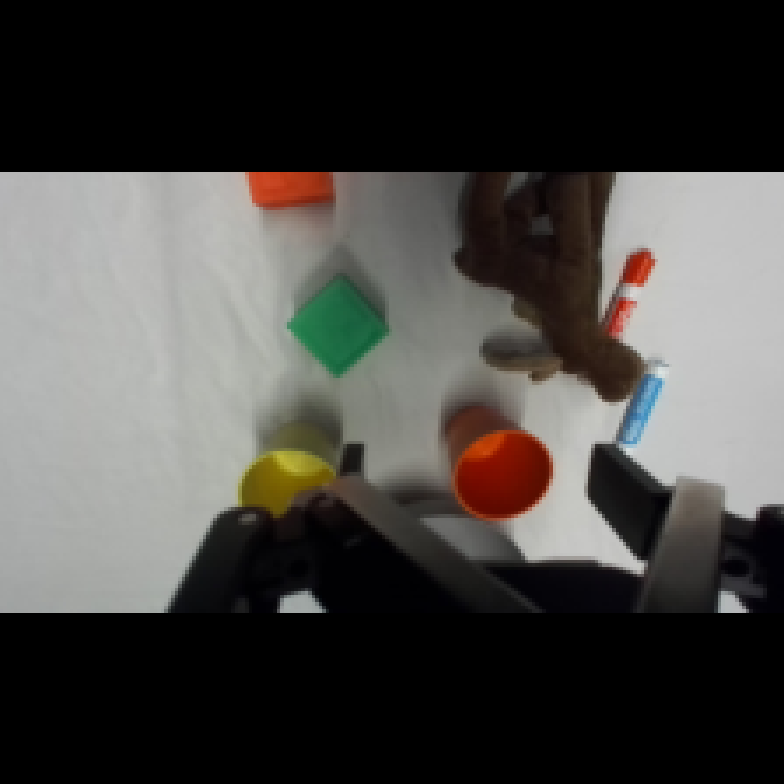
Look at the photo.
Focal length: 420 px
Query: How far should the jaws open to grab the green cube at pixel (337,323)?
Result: 55 millimeters.
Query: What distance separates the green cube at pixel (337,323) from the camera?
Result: 314 millimeters.
